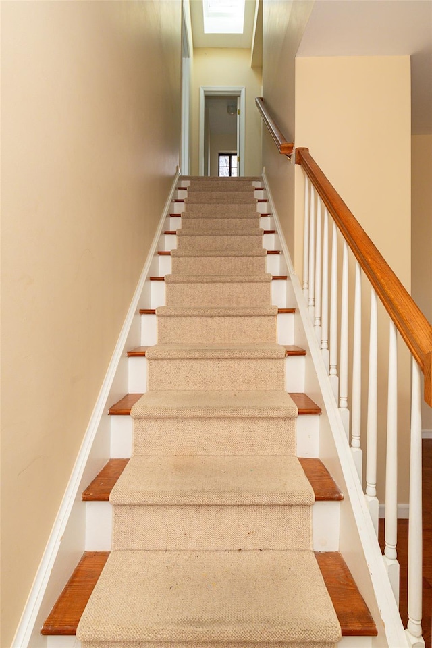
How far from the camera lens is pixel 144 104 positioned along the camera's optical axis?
87.4 inches

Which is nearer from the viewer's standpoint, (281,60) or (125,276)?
(125,276)

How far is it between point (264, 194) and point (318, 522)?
2.99 m

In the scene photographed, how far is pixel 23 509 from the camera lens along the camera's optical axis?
94 centimetres

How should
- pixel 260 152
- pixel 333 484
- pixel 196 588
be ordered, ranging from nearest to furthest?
pixel 196 588 → pixel 333 484 → pixel 260 152

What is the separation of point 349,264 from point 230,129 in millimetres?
8008

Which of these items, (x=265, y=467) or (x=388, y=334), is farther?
(x=388, y=334)

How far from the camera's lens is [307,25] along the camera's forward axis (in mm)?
1734

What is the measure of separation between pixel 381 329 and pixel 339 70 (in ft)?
4.43

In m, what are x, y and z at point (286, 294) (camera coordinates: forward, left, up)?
(2.25, -0.41, 0.17)

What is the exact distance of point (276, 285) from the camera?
2.28 metres

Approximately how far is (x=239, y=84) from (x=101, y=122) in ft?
17.5

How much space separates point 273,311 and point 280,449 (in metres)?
0.77

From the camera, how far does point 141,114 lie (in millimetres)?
2141

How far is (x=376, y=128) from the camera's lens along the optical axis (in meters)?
2.02

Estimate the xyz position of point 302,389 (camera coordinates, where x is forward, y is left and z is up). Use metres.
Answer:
(1.78, -0.40, -0.30)

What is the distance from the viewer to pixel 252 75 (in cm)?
586

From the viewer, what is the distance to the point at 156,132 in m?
2.65

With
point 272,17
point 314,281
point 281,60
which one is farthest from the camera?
point 272,17

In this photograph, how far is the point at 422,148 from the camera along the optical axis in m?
3.10

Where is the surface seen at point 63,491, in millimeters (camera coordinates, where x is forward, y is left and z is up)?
(1161, 453, -499)

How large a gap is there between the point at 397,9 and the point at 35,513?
2235mm

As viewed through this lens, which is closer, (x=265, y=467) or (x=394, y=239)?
(x=265, y=467)
